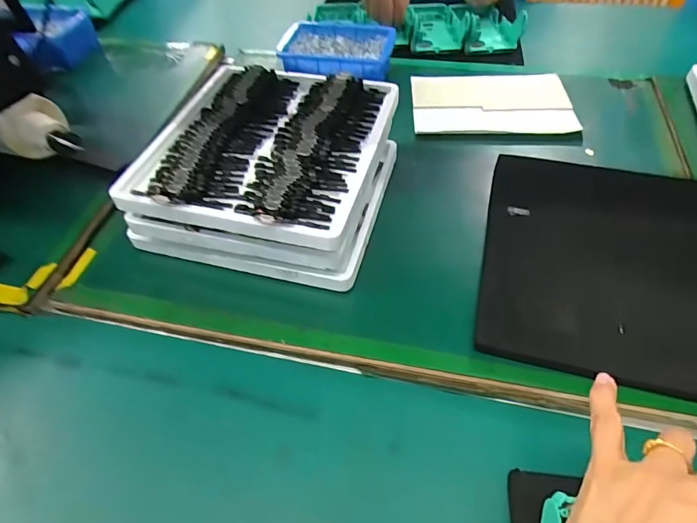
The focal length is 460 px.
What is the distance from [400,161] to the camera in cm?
50.9

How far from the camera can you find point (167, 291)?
401 millimetres

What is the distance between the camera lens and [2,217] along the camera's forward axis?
1.307ft

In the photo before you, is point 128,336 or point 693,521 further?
point 128,336

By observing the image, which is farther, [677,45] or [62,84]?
[677,45]

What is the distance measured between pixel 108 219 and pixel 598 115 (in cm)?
56.5

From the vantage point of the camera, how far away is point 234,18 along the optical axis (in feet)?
3.090

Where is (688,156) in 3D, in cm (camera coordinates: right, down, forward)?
(37.5, -11.5, 50.3)

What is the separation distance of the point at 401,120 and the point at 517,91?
6.62 inches

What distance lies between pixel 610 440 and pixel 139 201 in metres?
0.338

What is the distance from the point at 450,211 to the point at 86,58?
510 mm

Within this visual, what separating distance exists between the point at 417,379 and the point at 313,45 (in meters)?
0.459

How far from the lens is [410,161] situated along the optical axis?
51.1 centimetres

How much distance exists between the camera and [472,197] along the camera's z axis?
1.622 ft

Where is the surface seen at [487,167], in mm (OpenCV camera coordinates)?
(156, -106, 512)

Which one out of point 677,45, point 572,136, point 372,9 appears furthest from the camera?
point 677,45

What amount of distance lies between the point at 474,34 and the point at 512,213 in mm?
331

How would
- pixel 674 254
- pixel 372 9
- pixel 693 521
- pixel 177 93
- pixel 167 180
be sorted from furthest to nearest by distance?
pixel 372 9 > pixel 177 93 > pixel 674 254 > pixel 167 180 > pixel 693 521

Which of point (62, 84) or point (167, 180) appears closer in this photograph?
point (167, 180)

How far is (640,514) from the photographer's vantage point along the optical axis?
19.7cm

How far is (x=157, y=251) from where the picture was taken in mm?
392

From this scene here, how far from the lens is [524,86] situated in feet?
1.966

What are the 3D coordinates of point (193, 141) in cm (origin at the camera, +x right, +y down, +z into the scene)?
(-13.0, -10.1, 38.2)
